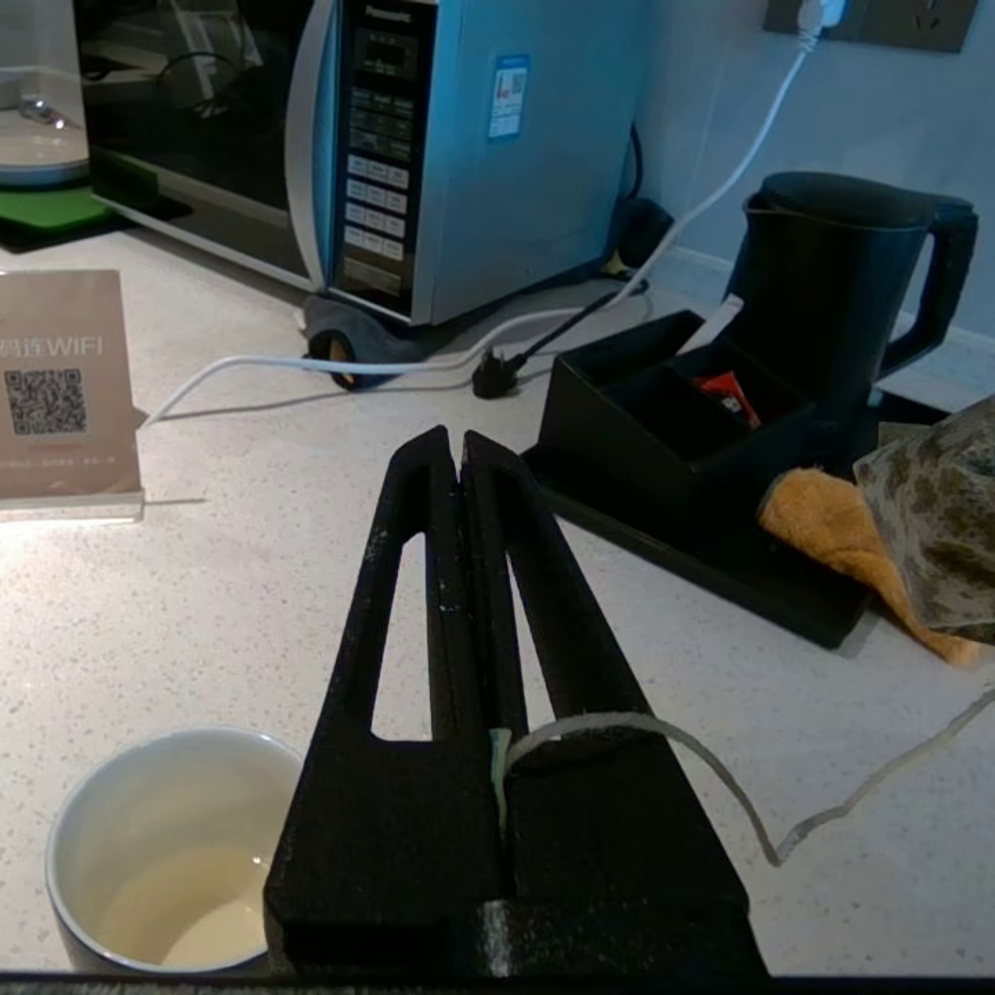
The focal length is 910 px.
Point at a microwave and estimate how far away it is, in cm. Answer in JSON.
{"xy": [373, 143], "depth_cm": 71.4}
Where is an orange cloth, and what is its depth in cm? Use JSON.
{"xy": [816, 516], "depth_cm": 55.4}
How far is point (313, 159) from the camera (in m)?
0.736
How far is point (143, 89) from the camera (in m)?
0.869
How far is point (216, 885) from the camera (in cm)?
31.5
